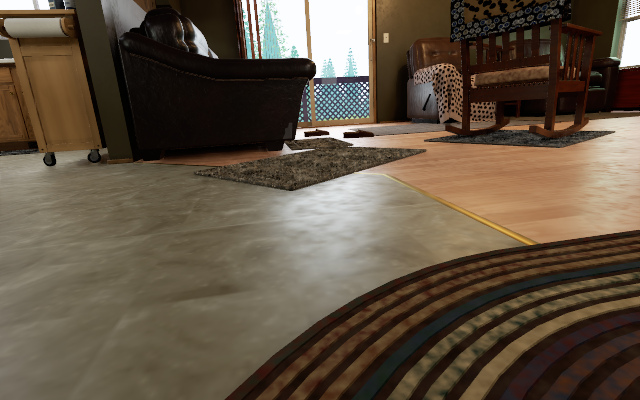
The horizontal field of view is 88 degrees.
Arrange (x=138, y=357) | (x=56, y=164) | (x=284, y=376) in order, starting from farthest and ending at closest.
1. (x=56, y=164)
2. (x=138, y=357)
3. (x=284, y=376)

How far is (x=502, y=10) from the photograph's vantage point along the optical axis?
1773mm

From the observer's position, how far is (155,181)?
4.465 ft

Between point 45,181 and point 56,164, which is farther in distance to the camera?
point 56,164

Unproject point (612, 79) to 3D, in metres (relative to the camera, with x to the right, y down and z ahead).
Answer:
(3.447, -1.420, 3.929)

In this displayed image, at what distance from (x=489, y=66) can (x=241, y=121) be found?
153.2 centimetres

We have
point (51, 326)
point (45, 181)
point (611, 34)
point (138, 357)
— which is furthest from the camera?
point (611, 34)

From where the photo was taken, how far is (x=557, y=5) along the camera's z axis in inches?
62.25

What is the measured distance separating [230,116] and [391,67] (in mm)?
3292

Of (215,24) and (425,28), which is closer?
(215,24)

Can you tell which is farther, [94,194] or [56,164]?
[56,164]

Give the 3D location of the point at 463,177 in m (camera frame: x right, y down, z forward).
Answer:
(0.475, -0.075, 1.104)

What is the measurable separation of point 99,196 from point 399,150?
52.95 inches

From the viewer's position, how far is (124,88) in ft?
6.552

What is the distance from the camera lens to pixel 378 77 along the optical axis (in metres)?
4.645

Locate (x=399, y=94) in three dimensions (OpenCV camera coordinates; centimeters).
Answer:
(113.5, -150.6, 475.9)

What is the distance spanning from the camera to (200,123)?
203.9 cm

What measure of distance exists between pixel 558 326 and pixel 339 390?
0.248 m

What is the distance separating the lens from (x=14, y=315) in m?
0.450

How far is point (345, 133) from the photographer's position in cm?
276.6

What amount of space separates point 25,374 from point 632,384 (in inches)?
22.42

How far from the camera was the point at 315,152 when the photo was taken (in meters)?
1.889

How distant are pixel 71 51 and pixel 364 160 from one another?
181.4 cm
